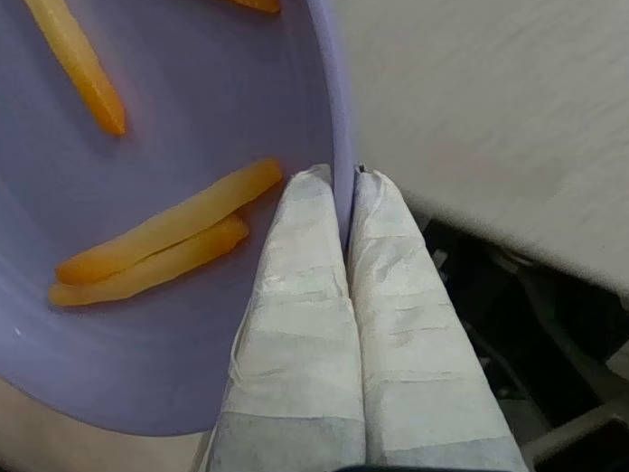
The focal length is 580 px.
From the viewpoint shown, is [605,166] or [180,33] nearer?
[180,33]

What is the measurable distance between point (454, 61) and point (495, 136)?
0.113ft

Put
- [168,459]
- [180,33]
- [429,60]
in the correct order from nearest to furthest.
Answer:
[180,33] → [429,60] → [168,459]

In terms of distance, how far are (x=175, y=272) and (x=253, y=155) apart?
0.047 meters

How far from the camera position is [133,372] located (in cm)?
19.4

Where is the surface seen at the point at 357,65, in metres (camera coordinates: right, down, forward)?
(0.017, -0.069, 0.234)

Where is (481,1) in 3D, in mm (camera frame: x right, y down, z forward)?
(60, -86, 213)

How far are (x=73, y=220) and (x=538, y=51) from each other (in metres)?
0.181

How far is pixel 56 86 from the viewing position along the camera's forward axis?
0.192 metres

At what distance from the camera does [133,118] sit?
0.188 meters

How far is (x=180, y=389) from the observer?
0.602 ft

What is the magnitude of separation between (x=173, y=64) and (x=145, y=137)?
28 mm

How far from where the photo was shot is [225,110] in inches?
6.78

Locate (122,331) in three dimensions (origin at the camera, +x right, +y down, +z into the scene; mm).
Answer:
(-67, 33, 200)

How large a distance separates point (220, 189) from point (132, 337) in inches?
2.56

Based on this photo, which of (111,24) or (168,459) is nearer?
(111,24)

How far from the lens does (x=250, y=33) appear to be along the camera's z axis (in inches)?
6.23

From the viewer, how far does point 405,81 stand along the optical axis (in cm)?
23.4

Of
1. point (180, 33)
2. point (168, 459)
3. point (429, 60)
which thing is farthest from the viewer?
point (168, 459)

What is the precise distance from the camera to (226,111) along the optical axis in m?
0.172

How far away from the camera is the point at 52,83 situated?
0.192 metres

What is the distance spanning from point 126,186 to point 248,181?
5.4 centimetres
